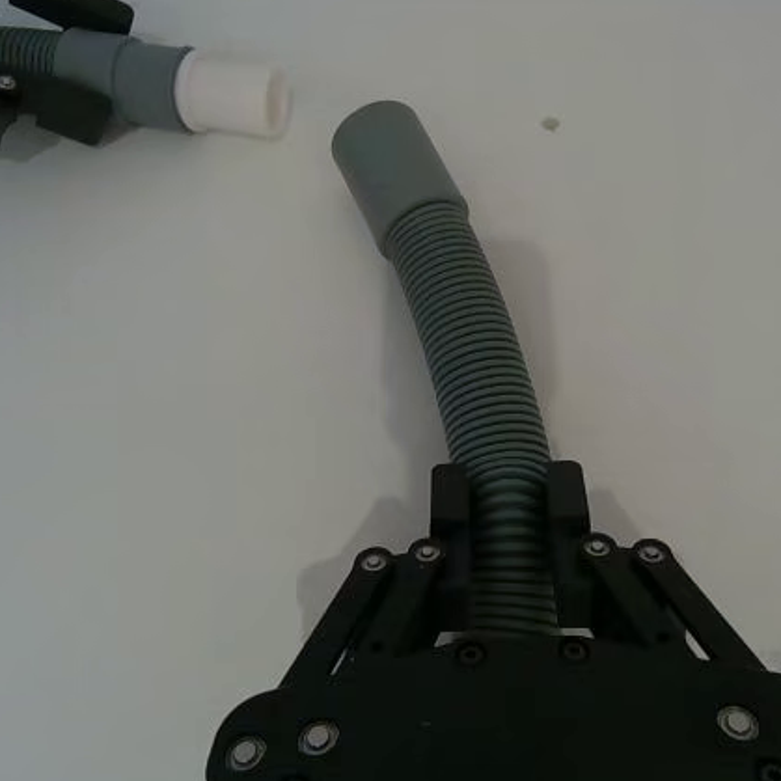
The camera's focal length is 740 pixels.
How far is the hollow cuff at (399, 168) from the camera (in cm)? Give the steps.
Real size ≈ 2.5 cm
Endpoints: (352, 194), (434, 150)
Apparent size = sqrt((434 - 352)^2 + (194 - 150)^2) = 93 px
Distance = focal length * real size / apparent size = 740 * 2.5 / 93 = 19.9 cm
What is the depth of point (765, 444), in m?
0.19
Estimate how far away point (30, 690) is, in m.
0.17
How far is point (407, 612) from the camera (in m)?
0.14
